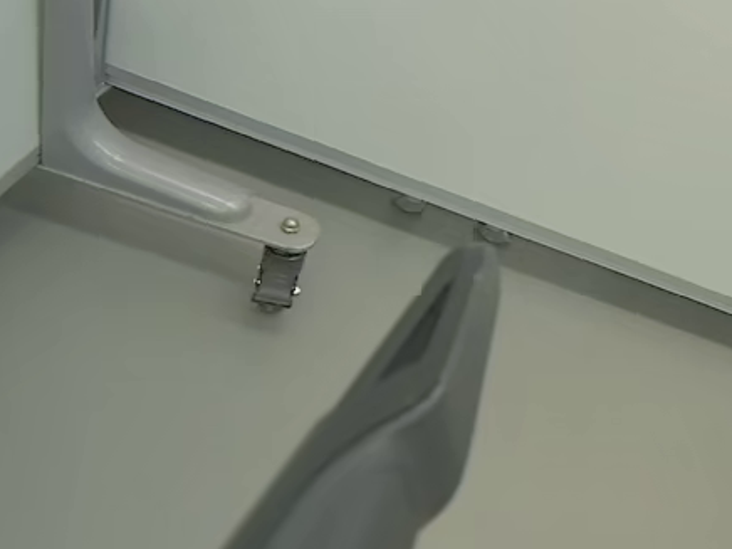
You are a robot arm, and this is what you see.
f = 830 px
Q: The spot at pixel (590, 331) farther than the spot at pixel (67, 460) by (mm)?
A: 180
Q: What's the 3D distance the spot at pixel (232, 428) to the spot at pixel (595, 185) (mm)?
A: 362
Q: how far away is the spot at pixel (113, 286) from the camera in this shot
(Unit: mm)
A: 740
